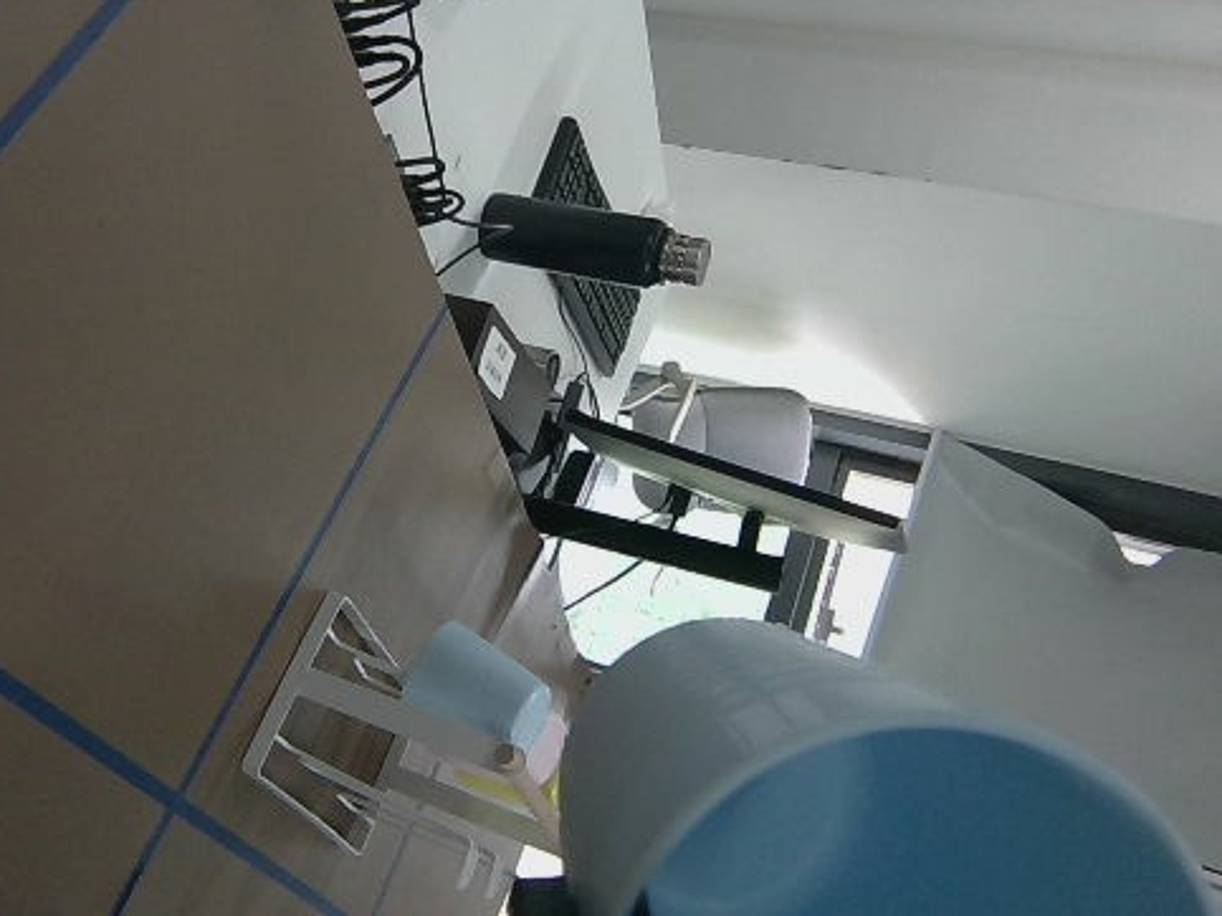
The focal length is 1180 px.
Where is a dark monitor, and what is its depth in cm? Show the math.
Location: (828, 517)
Endpoints: (569, 431), (905, 543)
Apparent span = sqrt((905 - 569)^2 + (543 - 431)^2) = 354 px
Physical span ≈ 33.5 cm
Depth = focal length * physical span / apparent span = 1180 * 33.5 / 354 = 111.7 cm
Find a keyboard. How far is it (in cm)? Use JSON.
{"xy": [603, 309], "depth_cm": 154.2}
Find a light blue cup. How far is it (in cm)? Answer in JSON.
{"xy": [750, 770], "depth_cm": 16.8}
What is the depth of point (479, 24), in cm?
110.2
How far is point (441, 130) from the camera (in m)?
1.077
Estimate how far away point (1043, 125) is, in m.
2.319
